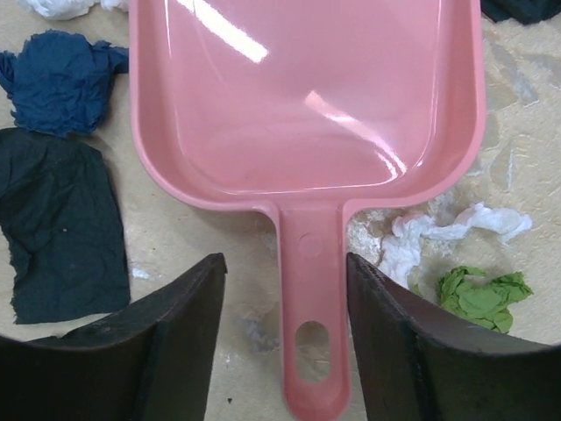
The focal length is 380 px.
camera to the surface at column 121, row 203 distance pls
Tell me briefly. Roughly 18.0 cm.
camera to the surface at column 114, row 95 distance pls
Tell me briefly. Roughly 18.2 cm from the viewpoint.
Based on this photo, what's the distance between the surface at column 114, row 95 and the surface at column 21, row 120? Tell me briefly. I'd say 4.0 cm.
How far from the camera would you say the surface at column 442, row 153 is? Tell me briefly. Looks like 16.1 cm.
